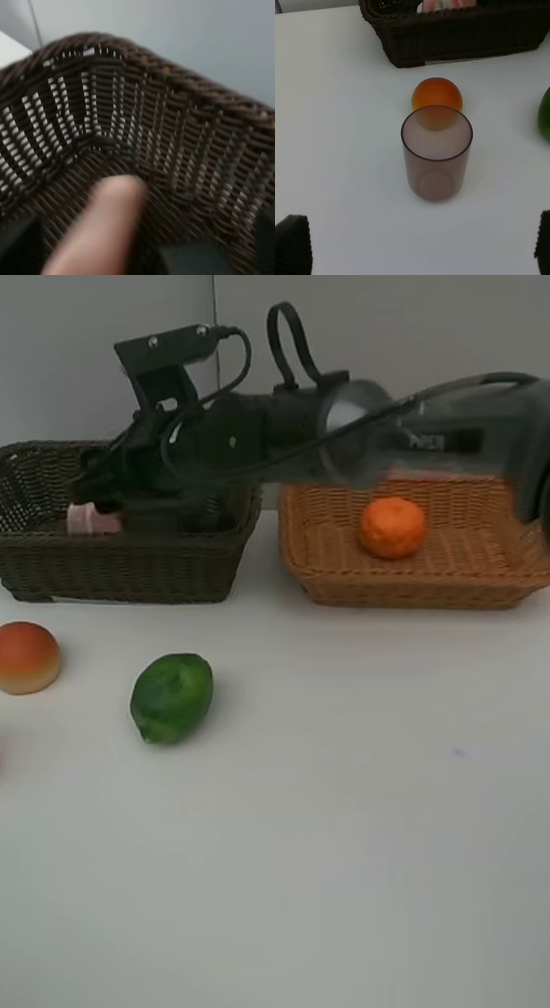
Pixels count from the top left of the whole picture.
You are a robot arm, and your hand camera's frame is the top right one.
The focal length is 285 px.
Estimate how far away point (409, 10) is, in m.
0.55
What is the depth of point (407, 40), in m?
0.42
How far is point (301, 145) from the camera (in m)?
0.40
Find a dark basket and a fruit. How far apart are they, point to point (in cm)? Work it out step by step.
Dark basket: pixel (457, 32), depth ~ 42.5 cm
Fruit: pixel (437, 95), depth ~ 38.7 cm
Gap across the image ~ 10.3 cm
Depth gap = 42.5 - 38.7 = 3.8 cm
Straight-line distance = sqrt(gap across the image**2 + depth gap**2) = sqrt(10.3**2 + 3.8**2) = 11.0 cm
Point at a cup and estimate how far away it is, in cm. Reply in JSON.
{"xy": [437, 154], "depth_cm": 32.9}
